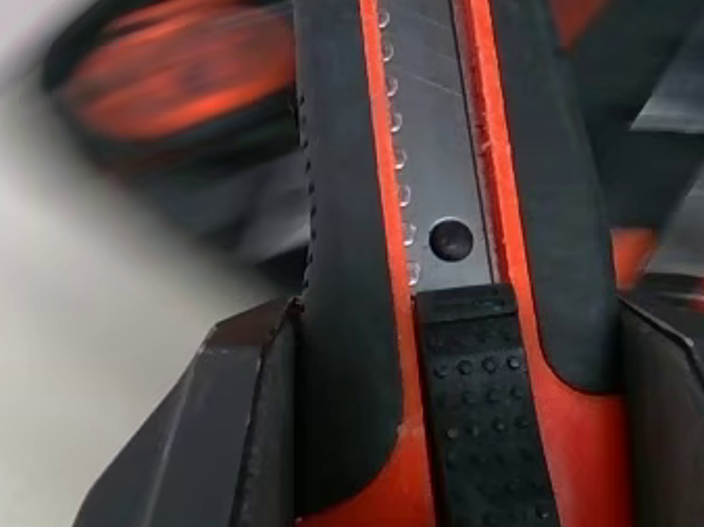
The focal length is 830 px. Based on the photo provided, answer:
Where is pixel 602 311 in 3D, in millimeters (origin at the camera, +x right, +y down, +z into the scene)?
(28, 5, 91)

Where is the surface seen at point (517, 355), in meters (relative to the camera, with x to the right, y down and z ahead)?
(0.018, 0.010, 0.087)

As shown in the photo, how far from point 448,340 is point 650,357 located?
2.1 cm

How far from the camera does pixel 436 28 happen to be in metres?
0.11

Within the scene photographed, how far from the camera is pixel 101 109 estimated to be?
0.749 ft

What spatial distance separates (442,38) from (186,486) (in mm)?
67

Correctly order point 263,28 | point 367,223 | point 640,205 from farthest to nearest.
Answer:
1. point 263,28
2. point 640,205
3. point 367,223

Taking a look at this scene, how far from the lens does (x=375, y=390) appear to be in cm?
8.8

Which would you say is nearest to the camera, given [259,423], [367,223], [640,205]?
[259,423]

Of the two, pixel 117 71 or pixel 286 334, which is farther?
pixel 117 71

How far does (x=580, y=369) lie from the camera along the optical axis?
0.288 ft

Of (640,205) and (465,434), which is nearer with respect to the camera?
(465,434)

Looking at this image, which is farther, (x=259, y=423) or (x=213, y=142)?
(x=213, y=142)

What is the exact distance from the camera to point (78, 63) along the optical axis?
0.24m

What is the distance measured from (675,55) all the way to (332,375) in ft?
0.62

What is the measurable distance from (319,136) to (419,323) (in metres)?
0.03

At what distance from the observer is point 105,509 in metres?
0.07

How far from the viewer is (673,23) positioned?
0.792 feet

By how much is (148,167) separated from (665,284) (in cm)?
13.4

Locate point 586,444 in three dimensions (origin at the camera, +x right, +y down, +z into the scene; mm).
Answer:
(25, 19, 85)

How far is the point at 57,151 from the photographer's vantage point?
0.23 m

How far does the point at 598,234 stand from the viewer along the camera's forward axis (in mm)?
96

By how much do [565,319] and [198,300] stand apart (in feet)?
0.42
